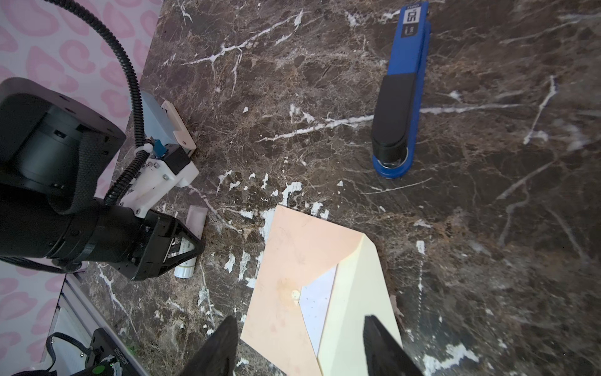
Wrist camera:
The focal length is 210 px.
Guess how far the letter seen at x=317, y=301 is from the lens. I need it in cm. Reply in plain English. 22.5 centimeters, roughly.
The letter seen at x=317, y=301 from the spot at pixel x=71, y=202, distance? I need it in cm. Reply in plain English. About 23.8 centimeters, straight-line.
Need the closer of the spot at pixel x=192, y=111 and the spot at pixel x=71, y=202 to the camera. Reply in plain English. The spot at pixel x=71, y=202 is closer to the camera.
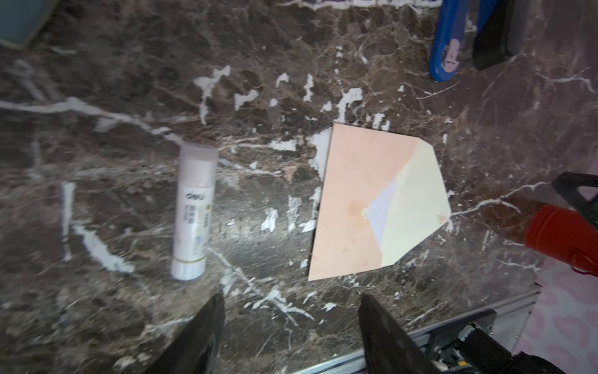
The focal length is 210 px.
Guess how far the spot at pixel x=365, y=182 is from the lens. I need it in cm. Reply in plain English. 22.6 centimeters, roughly.
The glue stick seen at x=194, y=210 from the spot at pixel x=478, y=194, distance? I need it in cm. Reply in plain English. About 39.1 centimeters, straight-line.
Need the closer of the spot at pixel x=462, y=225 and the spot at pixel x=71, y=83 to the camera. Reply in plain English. The spot at pixel x=71, y=83 is closer to the camera.
